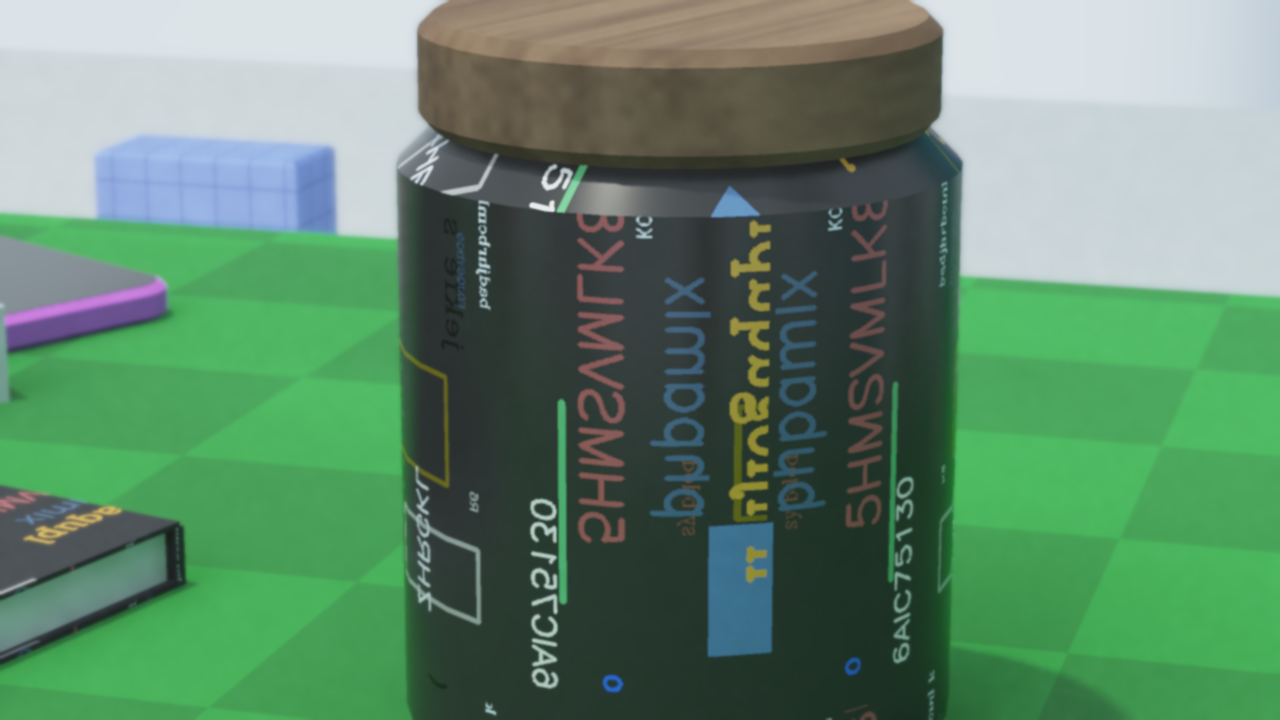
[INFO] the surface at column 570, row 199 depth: 37.3 cm.
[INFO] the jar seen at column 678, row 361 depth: 37.4 cm.
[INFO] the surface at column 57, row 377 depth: 61.4 cm.
